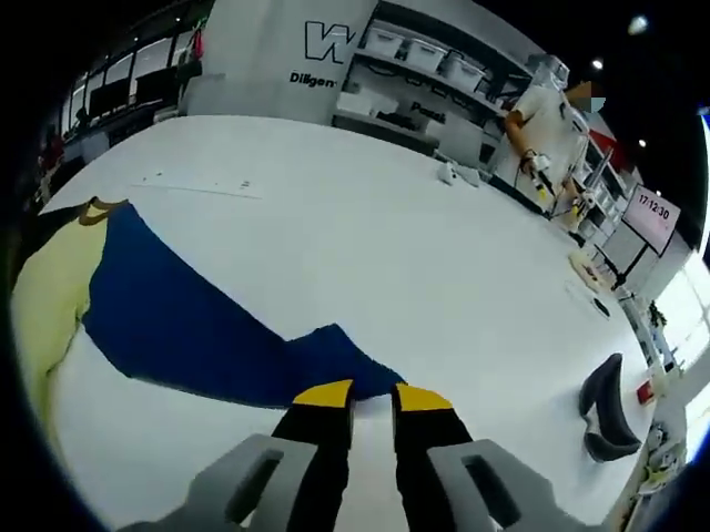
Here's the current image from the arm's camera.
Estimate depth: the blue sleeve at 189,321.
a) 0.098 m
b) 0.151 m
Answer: b) 0.151 m
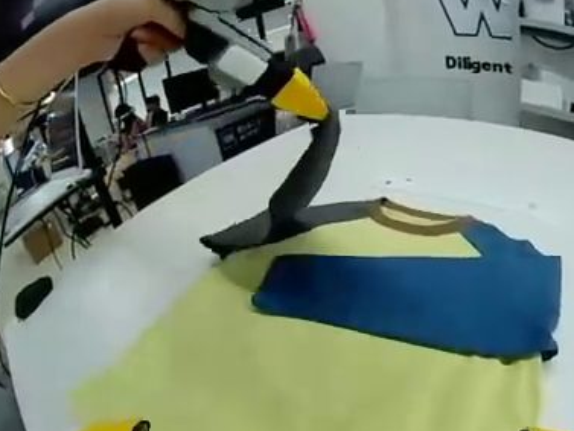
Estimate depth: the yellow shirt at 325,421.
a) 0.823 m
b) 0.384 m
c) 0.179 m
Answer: c) 0.179 m
